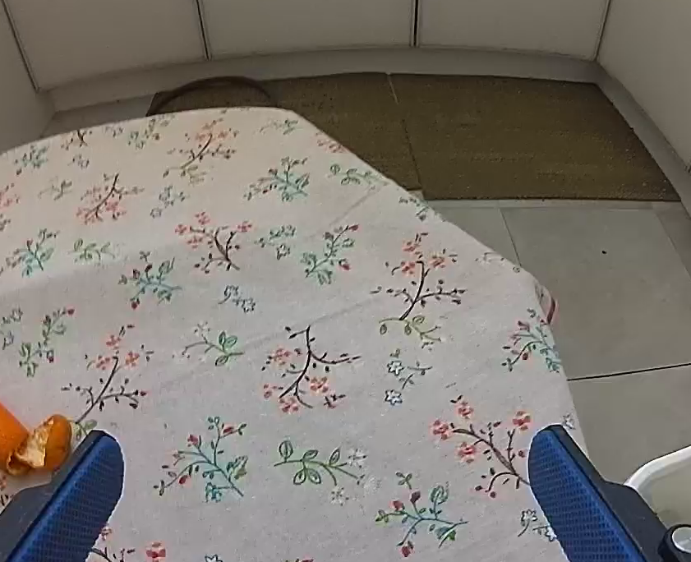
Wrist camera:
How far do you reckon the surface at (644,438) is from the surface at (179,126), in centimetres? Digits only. 60.2
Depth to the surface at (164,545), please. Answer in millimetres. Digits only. 214
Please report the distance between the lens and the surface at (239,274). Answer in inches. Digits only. 12.6
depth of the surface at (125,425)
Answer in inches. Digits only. 10.0
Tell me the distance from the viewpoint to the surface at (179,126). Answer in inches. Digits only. 16.7
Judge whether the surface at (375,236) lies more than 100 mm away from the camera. yes
